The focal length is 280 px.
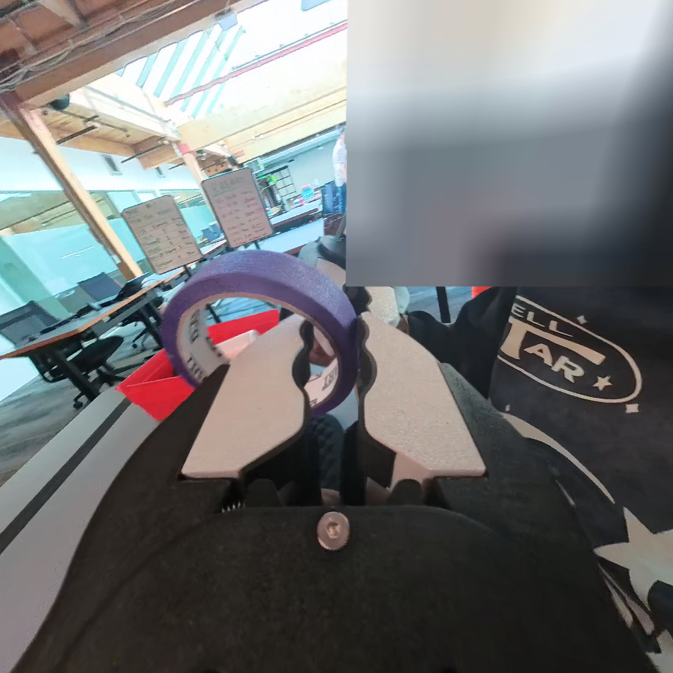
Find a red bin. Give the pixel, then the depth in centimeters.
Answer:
(153, 389), 52.9 centimeters

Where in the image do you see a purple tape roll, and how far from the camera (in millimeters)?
[262,277], 109 millimeters

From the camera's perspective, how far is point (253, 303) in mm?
3841

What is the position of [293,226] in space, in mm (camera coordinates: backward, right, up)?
(-2858, -438, 1112)

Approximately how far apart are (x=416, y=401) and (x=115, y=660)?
0.234 feet

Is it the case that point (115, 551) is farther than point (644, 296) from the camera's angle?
No

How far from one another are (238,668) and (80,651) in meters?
0.02

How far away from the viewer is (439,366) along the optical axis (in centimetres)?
9.3

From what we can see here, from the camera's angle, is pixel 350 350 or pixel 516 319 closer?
pixel 350 350

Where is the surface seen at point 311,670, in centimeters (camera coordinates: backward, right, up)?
(-3.6, -0.3, -4.3)

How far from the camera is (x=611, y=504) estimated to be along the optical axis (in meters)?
0.17

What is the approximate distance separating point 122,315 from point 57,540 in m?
2.50

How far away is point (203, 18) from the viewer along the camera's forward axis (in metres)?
3.04

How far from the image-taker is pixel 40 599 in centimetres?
33.1

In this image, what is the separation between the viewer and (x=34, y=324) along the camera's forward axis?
2.49 m

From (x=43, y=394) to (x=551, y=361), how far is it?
4.97 meters

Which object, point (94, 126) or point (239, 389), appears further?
point (94, 126)

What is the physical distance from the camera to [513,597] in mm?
42

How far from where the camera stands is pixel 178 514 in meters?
0.06
